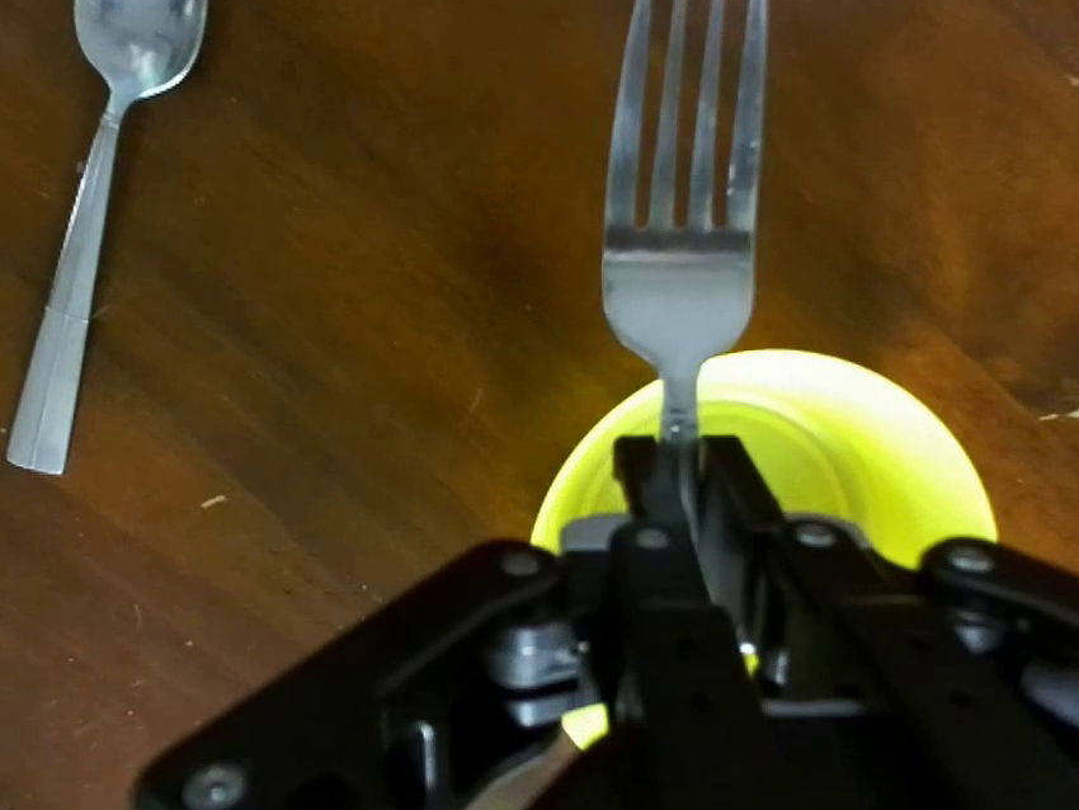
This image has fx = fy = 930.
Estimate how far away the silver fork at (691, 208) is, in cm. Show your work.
Actual size ≈ 2.8 cm
Endpoints: (606, 205), (757, 212)
Size in the image = √((757 − 606)² + (212 − 205)²) = 151 px
Depth = focal length × actual size / size in the image = 930 × 2.8 / 151 = 17.2 cm
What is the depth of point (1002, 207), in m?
0.272
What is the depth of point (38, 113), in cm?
25.1
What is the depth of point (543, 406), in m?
0.268
